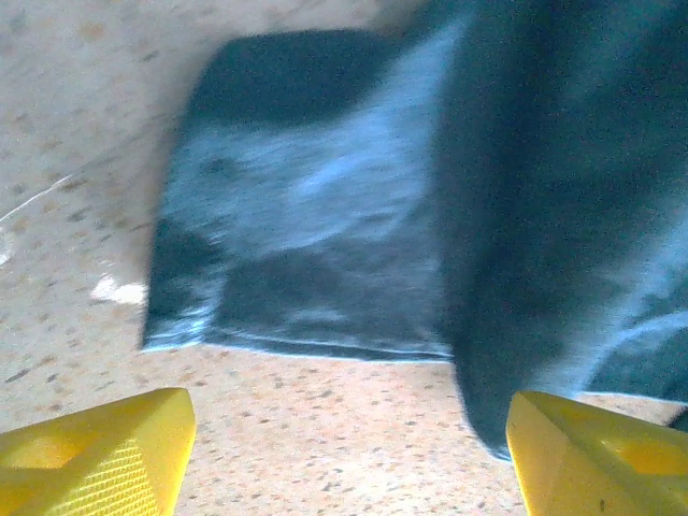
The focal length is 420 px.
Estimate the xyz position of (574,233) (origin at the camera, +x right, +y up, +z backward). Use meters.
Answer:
(0.065, 0.007, -0.117)

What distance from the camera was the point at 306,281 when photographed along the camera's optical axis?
0.141m

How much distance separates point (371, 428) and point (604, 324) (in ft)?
0.340

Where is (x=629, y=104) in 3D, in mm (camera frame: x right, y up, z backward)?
(73, 39, -106)

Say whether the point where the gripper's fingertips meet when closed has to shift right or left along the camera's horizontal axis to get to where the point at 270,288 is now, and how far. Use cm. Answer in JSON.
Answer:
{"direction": "left", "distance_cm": 2.5}

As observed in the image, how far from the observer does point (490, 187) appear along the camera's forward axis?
0.136 meters

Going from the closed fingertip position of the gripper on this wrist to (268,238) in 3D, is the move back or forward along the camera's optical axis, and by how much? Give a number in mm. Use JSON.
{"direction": "forward", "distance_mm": 39}

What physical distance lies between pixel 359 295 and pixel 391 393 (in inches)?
2.07

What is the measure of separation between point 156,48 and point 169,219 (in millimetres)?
45

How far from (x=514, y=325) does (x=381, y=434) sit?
0.083 metres

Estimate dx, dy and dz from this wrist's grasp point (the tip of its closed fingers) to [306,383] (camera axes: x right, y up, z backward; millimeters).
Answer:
(-15, -14, -67)

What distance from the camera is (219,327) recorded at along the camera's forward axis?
0.137 metres

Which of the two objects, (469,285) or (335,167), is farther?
(469,285)

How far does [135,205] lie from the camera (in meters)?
0.117

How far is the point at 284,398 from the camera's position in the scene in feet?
0.523

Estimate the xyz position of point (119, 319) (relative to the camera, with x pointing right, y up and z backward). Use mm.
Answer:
(-69, -19, -129)

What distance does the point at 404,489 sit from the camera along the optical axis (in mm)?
204

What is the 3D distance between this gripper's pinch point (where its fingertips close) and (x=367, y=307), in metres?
0.063

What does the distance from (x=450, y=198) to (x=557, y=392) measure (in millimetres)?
70

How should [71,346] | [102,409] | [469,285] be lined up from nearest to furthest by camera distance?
[102,409]
[71,346]
[469,285]

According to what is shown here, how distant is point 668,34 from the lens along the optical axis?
0.325 ft

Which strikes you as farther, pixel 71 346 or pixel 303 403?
pixel 303 403

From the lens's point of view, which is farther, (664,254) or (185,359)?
(185,359)

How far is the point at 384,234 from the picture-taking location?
5.67 inches

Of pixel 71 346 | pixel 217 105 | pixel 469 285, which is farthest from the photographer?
pixel 469 285

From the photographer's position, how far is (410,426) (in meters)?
0.187

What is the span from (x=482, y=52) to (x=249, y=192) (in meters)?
0.076
